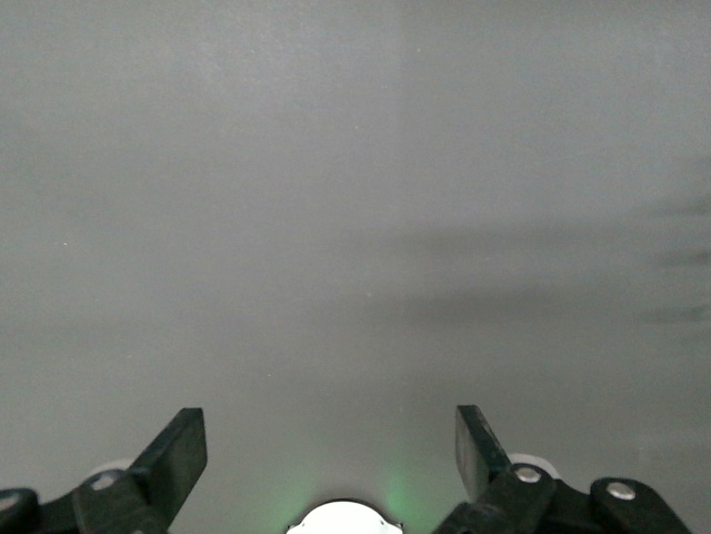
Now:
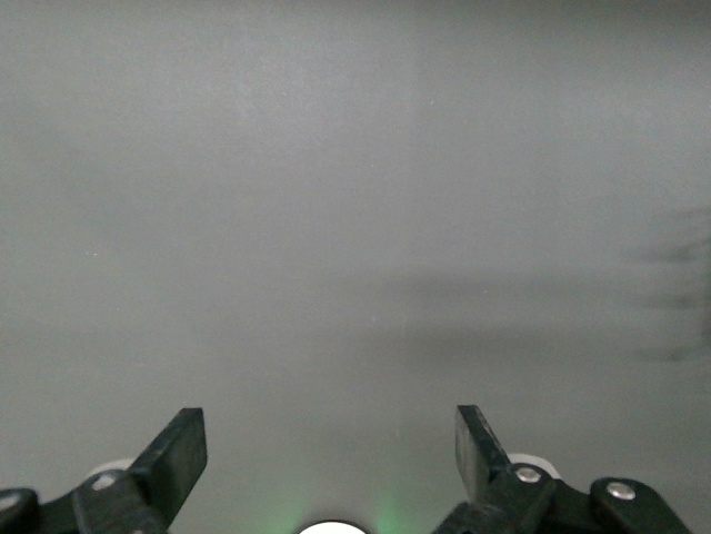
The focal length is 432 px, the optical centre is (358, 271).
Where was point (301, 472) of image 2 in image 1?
[305, 454]
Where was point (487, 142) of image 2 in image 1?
[483, 93]
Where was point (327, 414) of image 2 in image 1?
[327, 395]
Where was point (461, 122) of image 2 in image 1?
[453, 71]
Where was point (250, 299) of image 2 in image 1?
[236, 282]
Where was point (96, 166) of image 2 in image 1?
[53, 147]
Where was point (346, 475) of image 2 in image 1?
[351, 455]
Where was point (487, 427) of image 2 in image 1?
on the gripper
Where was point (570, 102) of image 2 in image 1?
[576, 39]
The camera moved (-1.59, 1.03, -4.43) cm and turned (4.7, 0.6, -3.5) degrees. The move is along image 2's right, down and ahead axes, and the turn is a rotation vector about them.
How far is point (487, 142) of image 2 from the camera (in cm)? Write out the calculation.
In image 1: (483, 93)
Lens distortion: small
With the camera's turn undone = (483, 93) rotated by (-4.7, -0.6, 3.5) degrees = (484, 141)
Shift in x = 484 - 487 = -3 px, too small to triangulate
Estimated depth ≈ 54.4 cm
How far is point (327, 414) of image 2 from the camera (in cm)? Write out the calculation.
In image 1: (327, 395)
Lens distortion: small
With the camera's turn undone = (327, 395) rotated by (-4.7, -0.6, 3.5) degrees = (313, 432)
Shift in y = 432 - 414 = 18 px
Pixels from centre = 432 - 271 = 161 px
Depth = (focal length × move down - pixels from centre × move ahead) / shift = (432 × 1.03 - 161 × (-4.43)) / 18 = (444.96 - (-713.23)) / 18 = 1158.19 / 18 = 64.3 cm
